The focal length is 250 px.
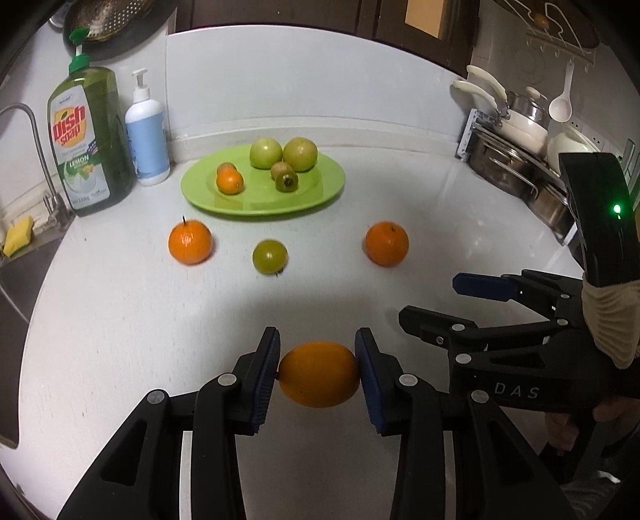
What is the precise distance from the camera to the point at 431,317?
0.130 m

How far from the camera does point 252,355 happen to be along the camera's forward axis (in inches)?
3.62

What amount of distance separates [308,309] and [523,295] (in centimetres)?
17.0

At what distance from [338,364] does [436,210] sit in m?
0.314

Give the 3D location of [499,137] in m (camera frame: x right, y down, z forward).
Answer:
(0.463, -0.339, 0.425)

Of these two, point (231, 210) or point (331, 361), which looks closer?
point (331, 361)

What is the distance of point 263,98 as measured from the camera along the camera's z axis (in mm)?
354

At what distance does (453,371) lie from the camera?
0.085m

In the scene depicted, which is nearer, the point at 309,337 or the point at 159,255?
the point at 309,337

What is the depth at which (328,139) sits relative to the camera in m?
0.447

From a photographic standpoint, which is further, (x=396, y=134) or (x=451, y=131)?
(x=451, y=131)

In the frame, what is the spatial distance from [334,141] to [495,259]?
375mm

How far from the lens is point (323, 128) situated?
1.396ft

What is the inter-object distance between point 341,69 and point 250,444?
1.799 ft

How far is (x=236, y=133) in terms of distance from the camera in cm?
37.2

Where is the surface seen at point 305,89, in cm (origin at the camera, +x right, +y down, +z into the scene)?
(-2.2, -33.9, 36.5)

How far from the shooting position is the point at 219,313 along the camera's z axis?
17.3 cm
